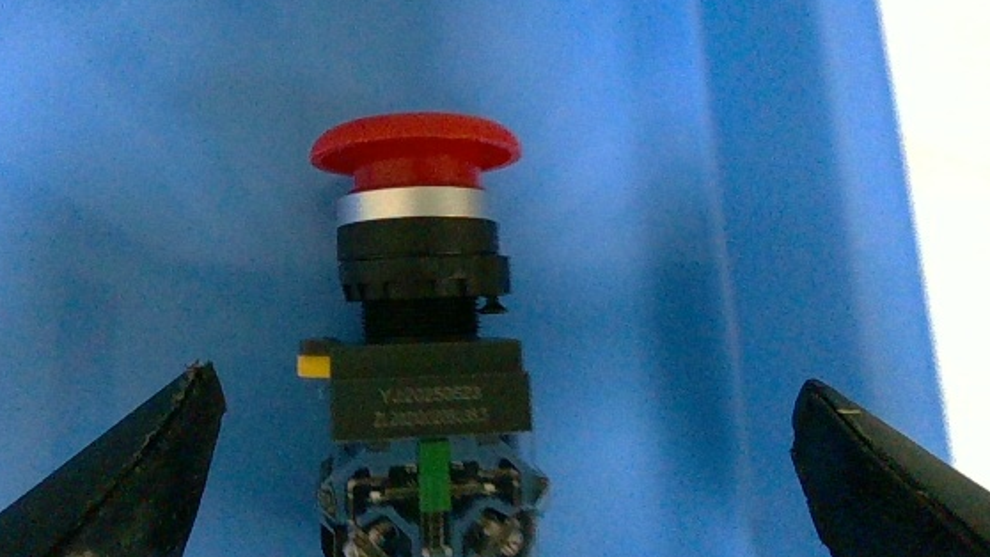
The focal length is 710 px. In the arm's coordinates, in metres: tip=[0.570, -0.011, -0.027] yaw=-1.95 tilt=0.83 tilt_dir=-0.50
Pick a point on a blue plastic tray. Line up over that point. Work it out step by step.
Blue plastic tray: at (100, 100)
Spot straight below the gripper: (479, 379)
Error right in the image ~ -0.073 m
Error up in the image ~ 0.057 m
Image right, in the arm's axes = (cos(yaw), sin(yaw)) = (cos(-1.95), sin(-1.95)) = (-0.370, -0.929)
Image up, in the arm's axes = (-sin(yaw), cos(yaw)) = (0.929, -0.370)
Move = error right * image right + error up * image up = -0.073 * (-0.370, -0.929) + 0.057 * (0.929, -0.370) = (0.080, 0.047) m
Goal = tip + move = (0.570, -0.011) + (0.080, 0.047) = (0.650, 0.036) m
Distance to move = sqrt(0.080**2 + 0.047**2) = 0.093 m
Lined up to begin with (within 0.02 m)? 0.093 >= 0.02, so no
